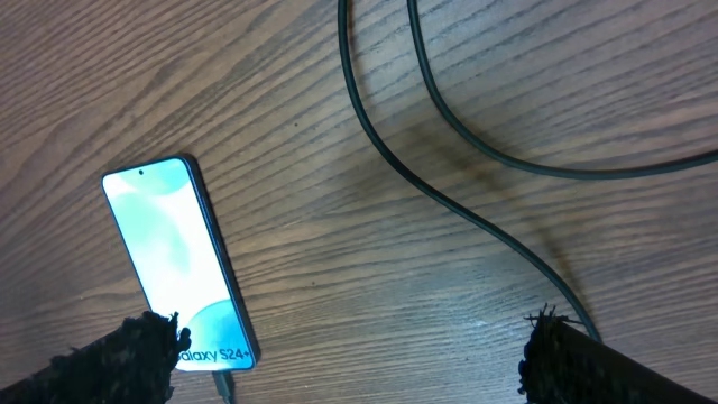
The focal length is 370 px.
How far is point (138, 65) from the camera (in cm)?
22.8
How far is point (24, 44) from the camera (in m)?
0.243
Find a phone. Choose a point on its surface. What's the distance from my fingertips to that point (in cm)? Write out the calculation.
Where the fingertips would meet: at (354, 334), depth ≈ 9.5 cm
Phone: at (155, 194), depth ≈ 24.0 cm
Forward = object depth - fingertip depth = 24.0 - 9.5 = 14.5 cm
Right of the fingertips ≈ -13.2 cm
Down from the fingertips ≈ -3.8 cm
Distance = √(forward² + right² + down²) = √(14.5² + (-13.2)² + (-3.8)²) = 20.0 cm
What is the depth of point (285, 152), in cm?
22.2
